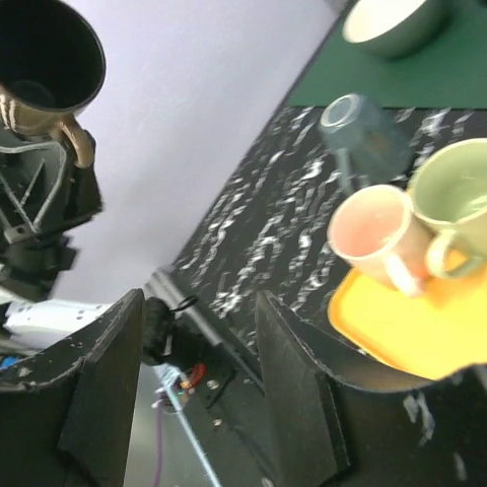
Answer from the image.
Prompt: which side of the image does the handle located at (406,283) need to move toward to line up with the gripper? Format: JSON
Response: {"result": "left"}

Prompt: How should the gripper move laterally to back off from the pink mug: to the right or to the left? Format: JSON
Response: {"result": "left"}

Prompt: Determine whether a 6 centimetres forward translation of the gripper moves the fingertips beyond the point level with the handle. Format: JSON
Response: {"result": false}

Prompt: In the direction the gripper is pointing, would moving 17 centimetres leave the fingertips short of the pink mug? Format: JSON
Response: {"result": true}

